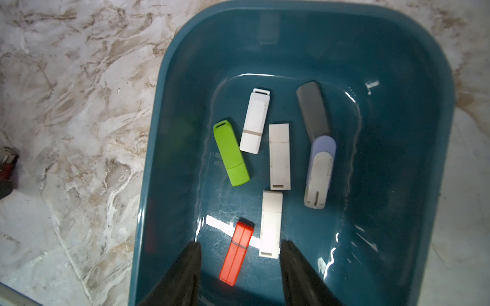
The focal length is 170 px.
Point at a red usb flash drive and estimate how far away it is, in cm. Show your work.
Pixel: (244, 231)
Opposite edges: (226, 283), (246, 224)
Size in the image = sqrt((246 - 226)^2 + (283 - 224)^2) = 62 px
True size ≈ 5.7 cm
Distance = focal length * true size / size in the image = 170 * 5.7 / 62 = 15.6 cm
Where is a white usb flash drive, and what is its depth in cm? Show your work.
Pixel: (259, 100)
Opposite edges: (248, 151), (261, 89)
Size in the image = sqrt((261 - 248)^2 + (151 - 89)^2) = 63 px
True size ≈ 5.5 cm
Distance = focal length * true size / size in the image = 170 * 5.5 / 63 = 14.8 cm
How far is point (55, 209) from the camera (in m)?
0.21
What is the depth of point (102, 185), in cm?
19.6
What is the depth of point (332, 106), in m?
0.15
